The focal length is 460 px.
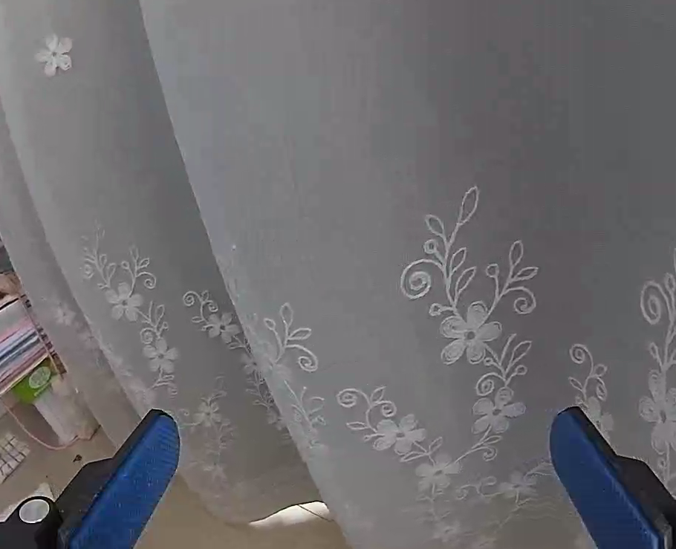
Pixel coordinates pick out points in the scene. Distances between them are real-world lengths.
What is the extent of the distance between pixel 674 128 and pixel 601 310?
10.5cm

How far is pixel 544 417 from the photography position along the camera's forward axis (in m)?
0.276

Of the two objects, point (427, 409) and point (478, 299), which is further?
point (427, 409)

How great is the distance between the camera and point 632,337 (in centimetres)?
18.1

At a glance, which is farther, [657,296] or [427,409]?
[427,409]

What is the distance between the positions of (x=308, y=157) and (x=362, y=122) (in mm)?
29

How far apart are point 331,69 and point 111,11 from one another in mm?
253

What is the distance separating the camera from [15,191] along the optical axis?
1.711ft

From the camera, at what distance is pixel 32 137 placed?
1.161 feet

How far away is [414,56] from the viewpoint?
18.4cm

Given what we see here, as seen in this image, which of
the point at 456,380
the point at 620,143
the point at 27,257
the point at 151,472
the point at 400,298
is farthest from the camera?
the point at 27,257

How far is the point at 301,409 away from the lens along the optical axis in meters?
0.287

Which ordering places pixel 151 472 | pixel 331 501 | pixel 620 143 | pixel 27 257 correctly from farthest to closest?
1. pixel 27 257
2. pixel 331 501
3. pixel 620 143
4. pixel 151 472

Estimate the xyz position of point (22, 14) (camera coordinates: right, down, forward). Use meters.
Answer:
(-0.293, -0.238, 0.294)

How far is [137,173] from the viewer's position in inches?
14.56

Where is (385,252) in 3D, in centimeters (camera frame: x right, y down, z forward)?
(2.4, -1.1, 22.6)

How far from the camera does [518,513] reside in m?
0.340

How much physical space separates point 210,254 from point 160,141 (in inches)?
4.57

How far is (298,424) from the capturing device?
11.96 inches

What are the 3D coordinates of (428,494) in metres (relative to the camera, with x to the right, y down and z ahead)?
(0.066, 0.165, 0.311)

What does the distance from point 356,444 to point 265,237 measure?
0.486 feet

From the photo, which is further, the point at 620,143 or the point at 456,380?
the point at 456,380
